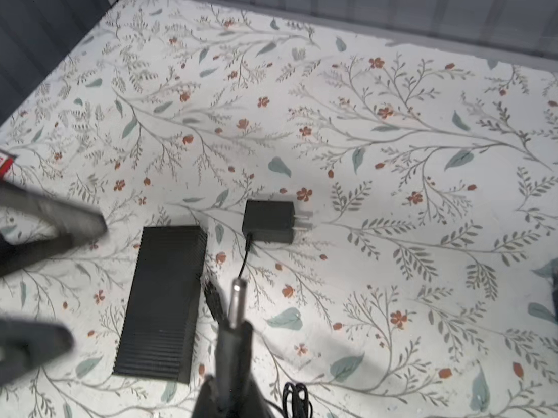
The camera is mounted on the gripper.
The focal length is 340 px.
(1) Please determine how far apart the ribbed black box at (165, 297) and the plug at (233, 324) are.
a. 17 inches b. 11 inches
Solution: b.
(2) The plug at (233, 324) nearer to the lens than the ribbed black box at (165, 297)?
a. Yes b. No
Solution: a.
(3) Is point (436, 367) nearer to the camera than the pronged adapter at (270, 221), or the other way round?
a. point (436, 367) b. the pronged adapter at (270, 221)
Solution: a.
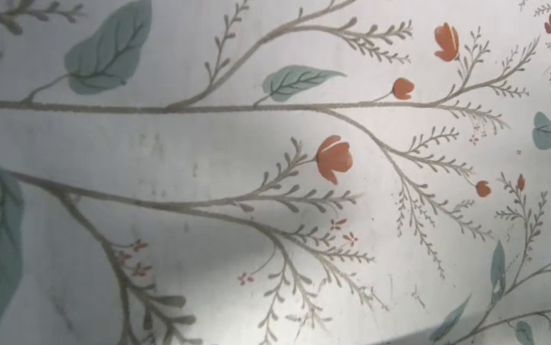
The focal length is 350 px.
(4) Please determine how far apart point (311, 206) and point (229, 187) are. A rough figure will do.
Solution: 1 inch.
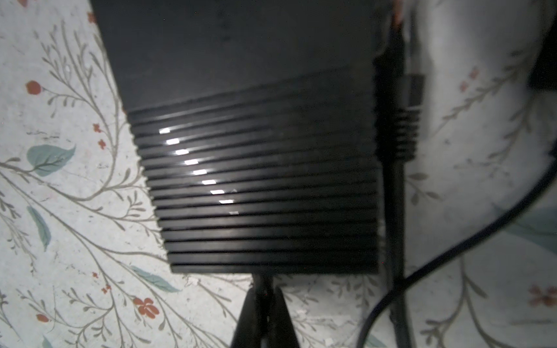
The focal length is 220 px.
(5) Please determine how far apart point (141, 185) and point (522, 252) are.
a. 19 inches b. 11 inches c. 6 inches
Solution: c.
